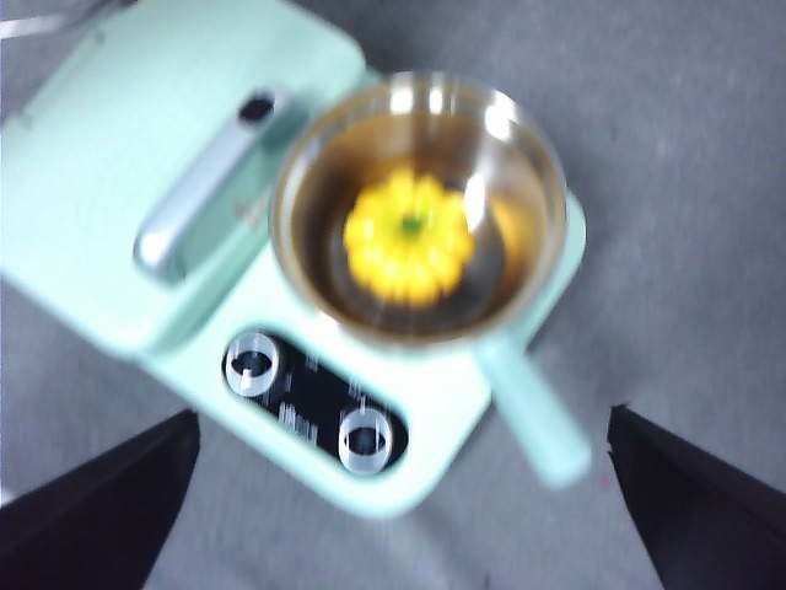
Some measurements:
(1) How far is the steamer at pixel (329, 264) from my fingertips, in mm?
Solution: 198
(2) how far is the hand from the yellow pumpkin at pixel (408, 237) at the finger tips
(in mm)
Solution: 199
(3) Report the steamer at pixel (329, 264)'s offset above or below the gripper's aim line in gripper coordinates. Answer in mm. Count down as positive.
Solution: 26
